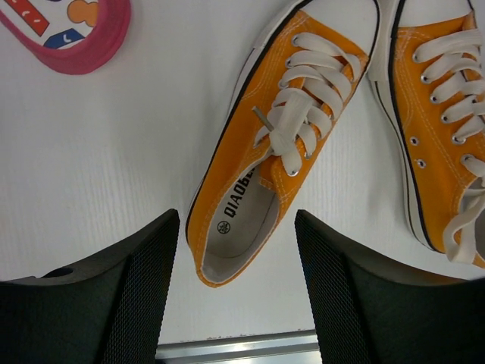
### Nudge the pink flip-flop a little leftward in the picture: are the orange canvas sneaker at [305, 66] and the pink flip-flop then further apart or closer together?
Further apart

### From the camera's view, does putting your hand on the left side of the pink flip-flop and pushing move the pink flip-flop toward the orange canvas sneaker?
Yes

